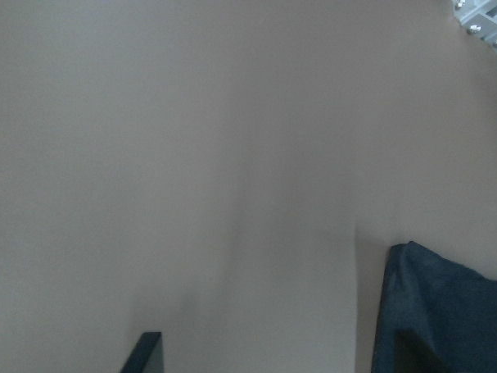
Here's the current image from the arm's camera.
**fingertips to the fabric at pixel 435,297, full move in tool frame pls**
Right 118 mm, down 23 mm and forward 102 mm

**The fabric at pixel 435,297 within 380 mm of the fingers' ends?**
Yes

